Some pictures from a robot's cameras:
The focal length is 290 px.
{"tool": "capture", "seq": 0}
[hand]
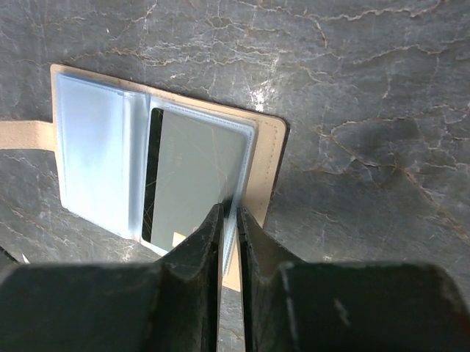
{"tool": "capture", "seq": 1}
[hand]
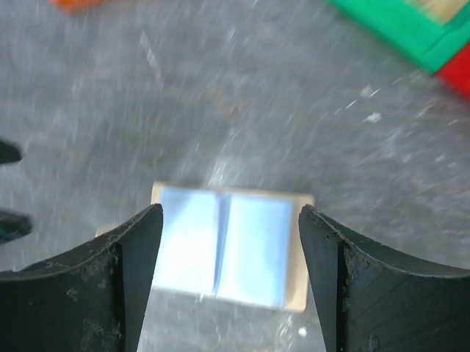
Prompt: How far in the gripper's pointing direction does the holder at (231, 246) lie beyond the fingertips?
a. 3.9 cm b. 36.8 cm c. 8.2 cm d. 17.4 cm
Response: a.

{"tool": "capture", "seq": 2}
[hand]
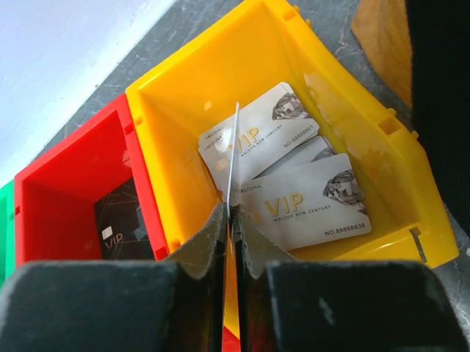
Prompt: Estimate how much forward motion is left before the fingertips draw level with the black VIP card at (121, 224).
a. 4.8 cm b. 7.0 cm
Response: a.

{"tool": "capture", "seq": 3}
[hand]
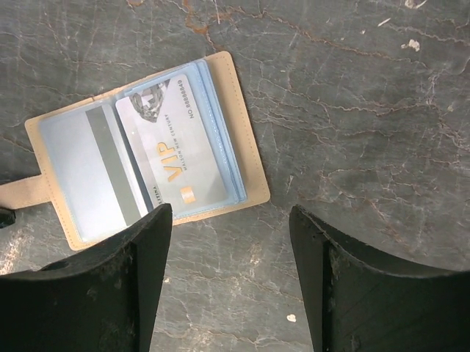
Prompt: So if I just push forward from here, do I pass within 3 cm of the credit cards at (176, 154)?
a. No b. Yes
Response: a.

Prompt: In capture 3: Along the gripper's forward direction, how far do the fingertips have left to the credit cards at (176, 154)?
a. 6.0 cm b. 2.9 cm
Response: a.

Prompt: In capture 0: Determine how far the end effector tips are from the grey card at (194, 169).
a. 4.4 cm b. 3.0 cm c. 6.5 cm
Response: b.

